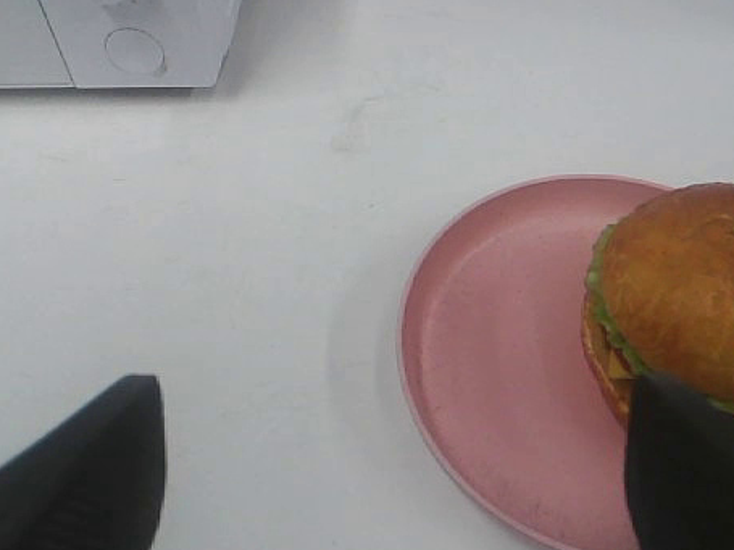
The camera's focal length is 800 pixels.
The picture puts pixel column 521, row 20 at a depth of 58cm.
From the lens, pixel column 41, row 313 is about 44cm away.
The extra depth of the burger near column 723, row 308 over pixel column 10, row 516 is 22cm.
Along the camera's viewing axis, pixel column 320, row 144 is 51cm out.
